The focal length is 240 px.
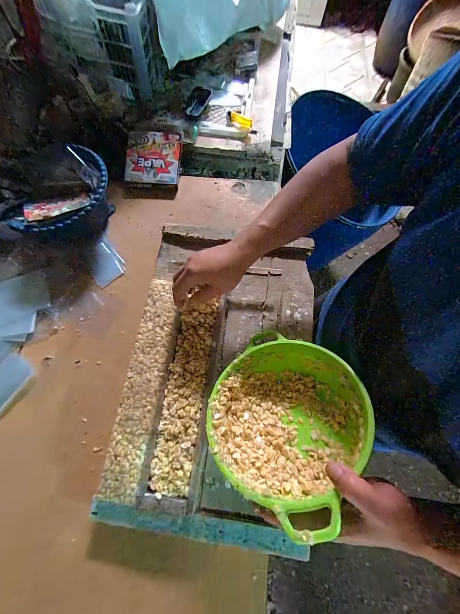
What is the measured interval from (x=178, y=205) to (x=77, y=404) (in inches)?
19.93

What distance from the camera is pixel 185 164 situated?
2.182 ft

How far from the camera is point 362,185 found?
1.058ft

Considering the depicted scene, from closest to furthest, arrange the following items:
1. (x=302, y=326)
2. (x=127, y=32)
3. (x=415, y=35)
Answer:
1. (x=302, y=326)
2. (x=127, y=32)
3. (x=415, y=35)

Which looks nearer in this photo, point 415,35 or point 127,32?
point 127,32

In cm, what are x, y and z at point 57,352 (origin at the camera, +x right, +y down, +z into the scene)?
(-36.2, 9.6, 51.4)

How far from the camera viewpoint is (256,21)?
0.780 metres

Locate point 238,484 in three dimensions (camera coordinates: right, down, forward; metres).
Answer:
(0.010, 0.203, 0.280)

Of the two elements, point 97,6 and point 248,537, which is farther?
point 97,6

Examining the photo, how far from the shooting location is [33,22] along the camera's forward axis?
51.7 centimetres

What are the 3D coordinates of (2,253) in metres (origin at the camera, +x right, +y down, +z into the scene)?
(-0.530, -0.125, 0.569)

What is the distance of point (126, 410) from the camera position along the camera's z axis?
16.09 inches

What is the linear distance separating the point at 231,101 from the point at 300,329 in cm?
70.6

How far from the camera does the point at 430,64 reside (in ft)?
4.586

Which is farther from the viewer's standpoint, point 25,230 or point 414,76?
point 414,76

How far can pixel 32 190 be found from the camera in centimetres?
59.7

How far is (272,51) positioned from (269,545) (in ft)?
4.653

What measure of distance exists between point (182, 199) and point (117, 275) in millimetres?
254

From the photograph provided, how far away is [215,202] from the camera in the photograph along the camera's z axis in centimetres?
63.7

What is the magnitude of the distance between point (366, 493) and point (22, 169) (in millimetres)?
868

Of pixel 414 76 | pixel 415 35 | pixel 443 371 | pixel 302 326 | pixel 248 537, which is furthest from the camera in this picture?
pixel 415 35

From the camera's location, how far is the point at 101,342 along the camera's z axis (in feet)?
1.714

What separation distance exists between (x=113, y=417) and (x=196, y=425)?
184 millimetres
